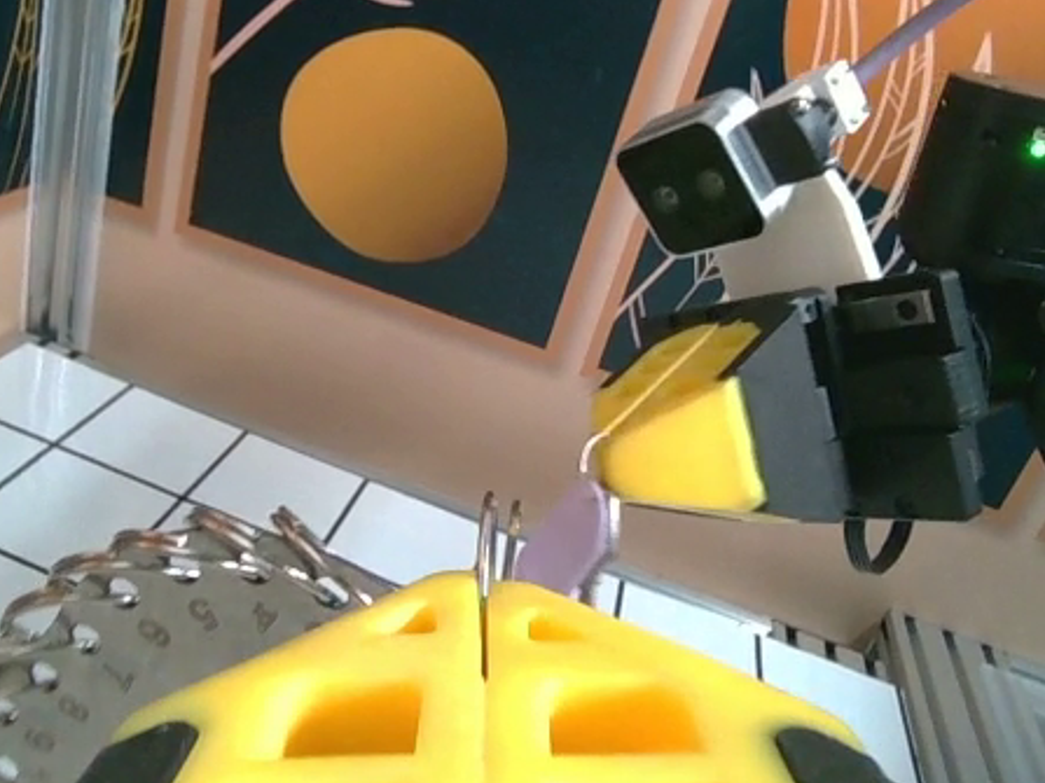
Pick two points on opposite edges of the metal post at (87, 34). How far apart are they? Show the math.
Physical size ≈ 5.3 cm
Edges: (43, 31), (117, 37)
Size in the image = √((117 - 43)² + (37 - 31)²) = 74 px
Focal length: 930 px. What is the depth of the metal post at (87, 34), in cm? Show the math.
Depth = focal length · physical size / size in the image = 930 · 5.3 / 74 = 66.6 cm
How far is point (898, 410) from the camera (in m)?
0.257
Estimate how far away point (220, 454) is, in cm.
67.5
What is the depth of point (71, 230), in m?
0.762
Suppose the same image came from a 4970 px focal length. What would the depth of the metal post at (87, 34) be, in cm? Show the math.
Depth = focal length · physical size / size in the image = 4970 · 5.3 / 74 = 356.0 cm
